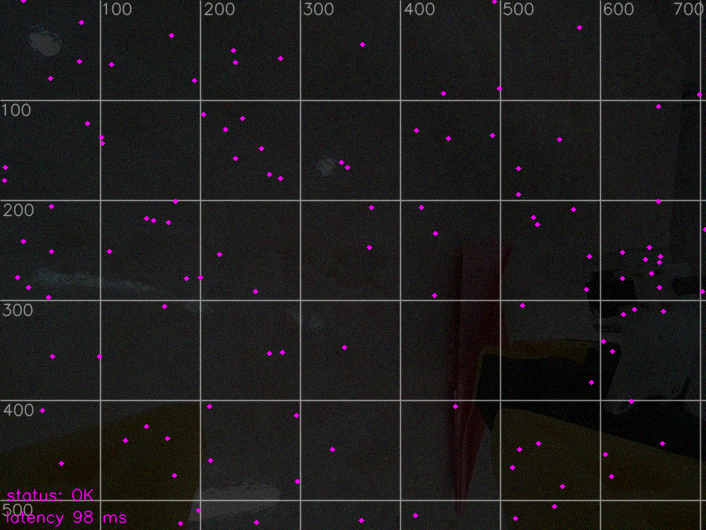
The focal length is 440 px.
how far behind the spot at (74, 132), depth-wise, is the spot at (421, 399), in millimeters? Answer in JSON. {"estimate_mm": 130}
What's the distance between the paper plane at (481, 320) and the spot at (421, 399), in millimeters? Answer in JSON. {"estimate_mm": 83}
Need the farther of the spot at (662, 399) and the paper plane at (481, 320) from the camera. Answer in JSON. {"estimate": "paper plane at (481, 320)"}
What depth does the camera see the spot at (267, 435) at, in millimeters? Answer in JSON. {"estimate_mm": 220}
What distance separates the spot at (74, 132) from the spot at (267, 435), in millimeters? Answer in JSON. {"estimate_mm": 161}
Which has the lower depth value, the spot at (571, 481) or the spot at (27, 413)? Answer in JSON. {"estimate": "spot at (571, 481)"}
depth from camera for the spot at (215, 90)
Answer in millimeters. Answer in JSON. {"estimate_mm": 198}
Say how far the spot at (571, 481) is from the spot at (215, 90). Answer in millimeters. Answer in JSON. {"estimate_mm": 199}
